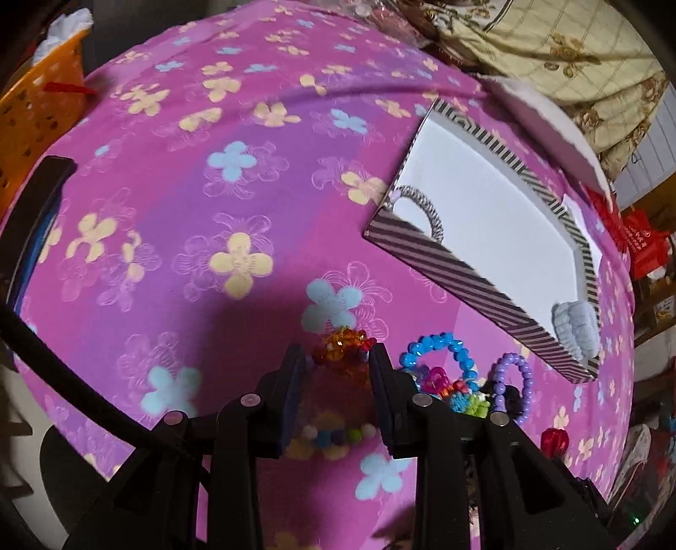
[request] Depth to the surface at (481,412), please. Report lengths in centimeters. A rough figure will do.
[reply] 14
[request] Depth to the surface at (204,116), please. Report lengths in centimeters. A rough figure will do.
[reply] 17
[request] Depth to the surface at (287,418), please. Report lengths in centimeters. A rough figure will do.
[reply] 7
[request] Depth to the surface at (314,72), please. Report lengths in centimeters. A rough figure will do.
[reply] 23
[request] Depth to the surface at (152,247), please. Report lengths in centimeters. A rough figure will do.
[reply] 14
[request] Depth to the surface at (520,119), please. Report lengths in centimeters. A rough figure will do.
[reply] 38
[request] What distance separates the surface at (167,111) from the camera in centimeters? A rough figure will do.
[reply] 17
[request] Tell me how far it is between the surface at (481,412) and the surface at (152,247). Report lengths in centimeters. A rough figure will do.
[reply] 24
